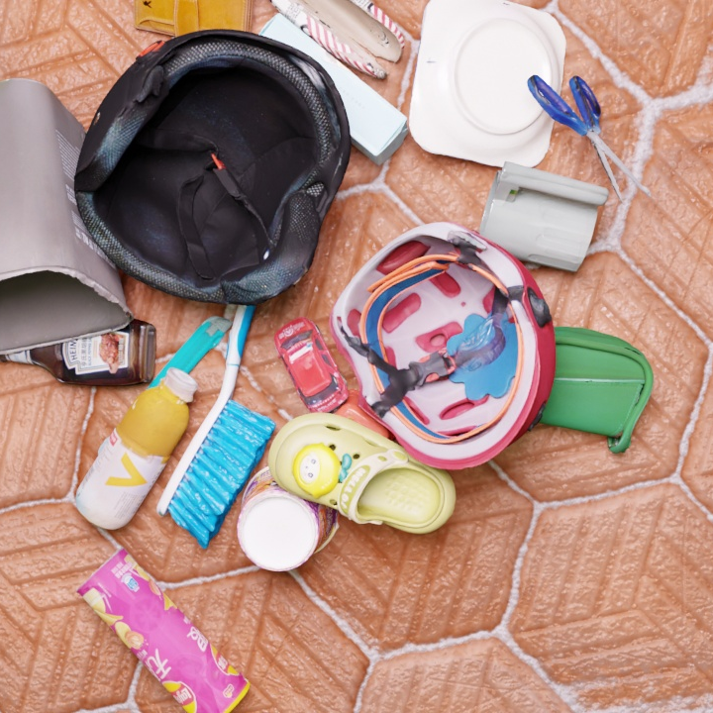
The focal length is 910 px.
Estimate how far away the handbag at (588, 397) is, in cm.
93.9
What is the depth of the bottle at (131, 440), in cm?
99.0
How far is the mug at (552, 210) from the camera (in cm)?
90.1
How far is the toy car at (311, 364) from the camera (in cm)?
95.2
